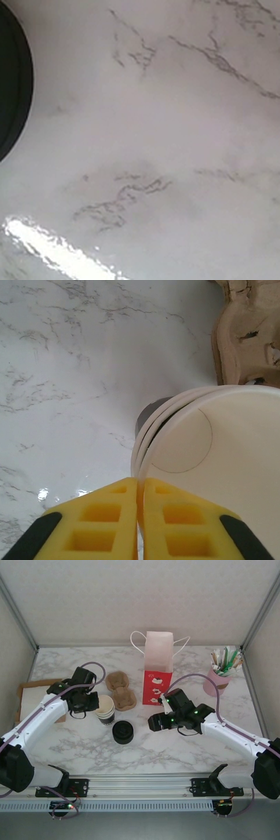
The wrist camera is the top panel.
The surface at [211, 222] lies at roughly 8 inches from the camera.
Seen from the camera, the surface at [120, 35] lies at a depth of 8 inches.
The image puts the surface at [88, 109] at a depth of 9 inches.
